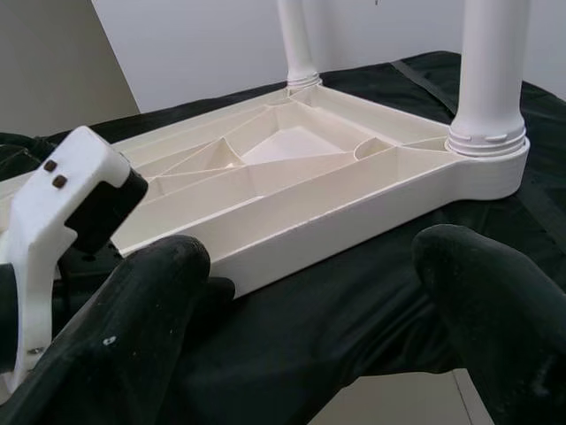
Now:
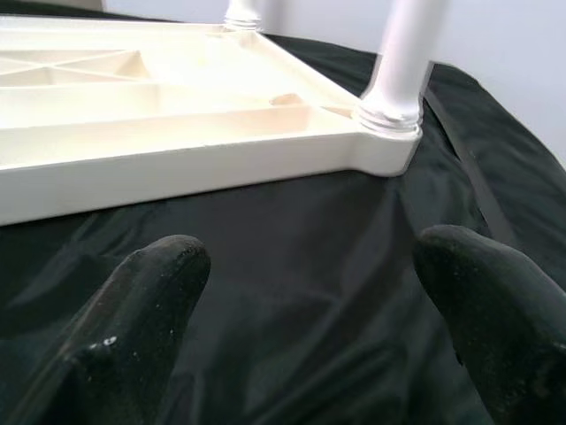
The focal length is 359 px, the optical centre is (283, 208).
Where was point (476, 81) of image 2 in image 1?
hidden
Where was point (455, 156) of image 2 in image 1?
hidden
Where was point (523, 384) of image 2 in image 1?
on the gripper
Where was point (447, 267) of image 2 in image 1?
on the gripper
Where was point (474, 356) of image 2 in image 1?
on the gripper
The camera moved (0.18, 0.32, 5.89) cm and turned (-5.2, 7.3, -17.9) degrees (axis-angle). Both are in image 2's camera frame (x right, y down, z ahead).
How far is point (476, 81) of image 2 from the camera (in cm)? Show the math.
Match in image 1: hidden, so can't triangulate
Depth ~ 53.2 cm
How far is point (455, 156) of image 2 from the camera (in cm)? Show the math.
Match in image 1: hidden, so can't triangulate
Depth ~ 32.3 cm
